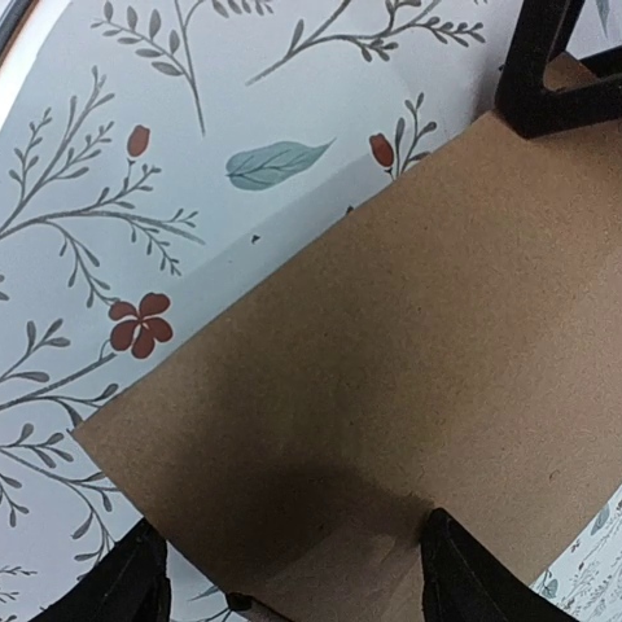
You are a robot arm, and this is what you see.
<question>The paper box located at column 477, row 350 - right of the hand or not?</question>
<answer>yes</answer>
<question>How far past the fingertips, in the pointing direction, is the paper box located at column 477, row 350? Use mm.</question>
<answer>16 mm</answer>
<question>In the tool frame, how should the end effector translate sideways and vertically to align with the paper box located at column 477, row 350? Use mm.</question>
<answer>right 41 mm; up 40 mm</answer>
